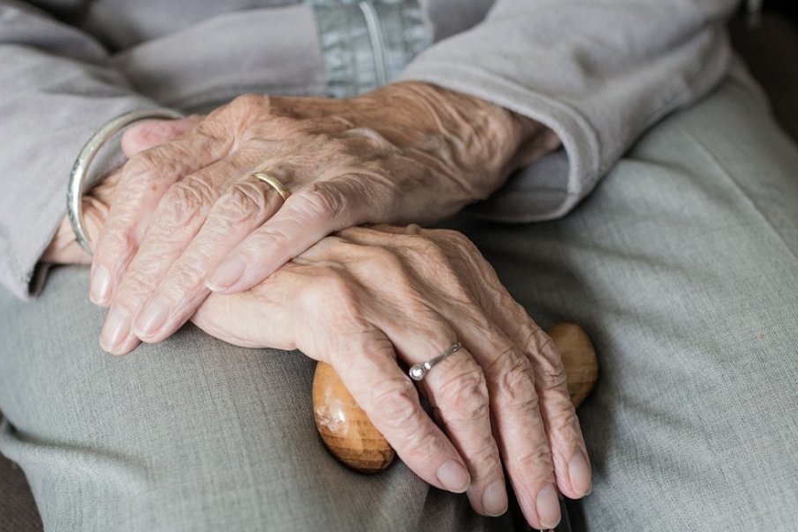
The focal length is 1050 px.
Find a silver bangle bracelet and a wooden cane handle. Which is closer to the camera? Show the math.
Silver bangle bracelet: at (88, 159), depth: about 45.3 cm
Wooden cane handle: at (374, 446), depth: about 39.4 cm
Compare the depths: 39.4 < 45.3
Closer to the camera: wooden cane handle
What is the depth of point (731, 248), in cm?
47.6
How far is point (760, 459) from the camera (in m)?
0.41
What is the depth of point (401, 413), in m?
0.38
